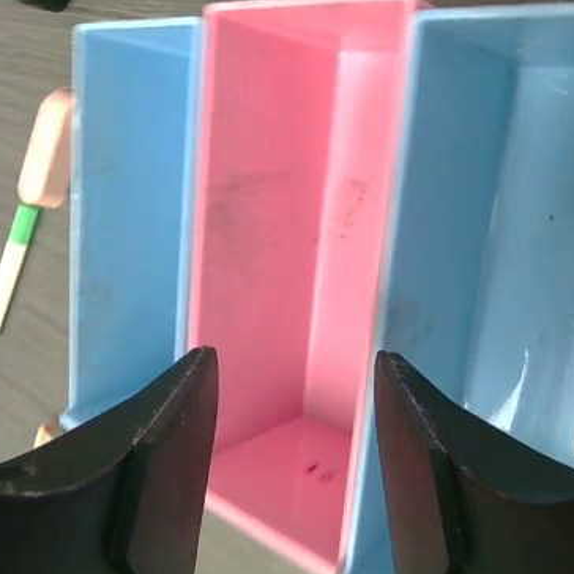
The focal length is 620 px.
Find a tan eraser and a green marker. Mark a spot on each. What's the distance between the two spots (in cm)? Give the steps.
Tan eraser: at (44, 174), depth ≈ 32.0 cm
Green marker: at (24, 224), depth ≈ 39.6 cm
Offset in the image plane ≈ 4.9 cm
Depth offset = 39.6 - 32.0 = 7.6 cm
Distance = sqrt(offset in the image plane^2 + depth offset^2) = sqrt(4.9^2 + 7.6^2) = 9.0 cm
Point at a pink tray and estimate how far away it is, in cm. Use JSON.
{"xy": [305, 71], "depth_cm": 23.1}
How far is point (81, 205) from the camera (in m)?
0.252
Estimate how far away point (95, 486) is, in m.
0.066
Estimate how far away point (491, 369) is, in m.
0.221
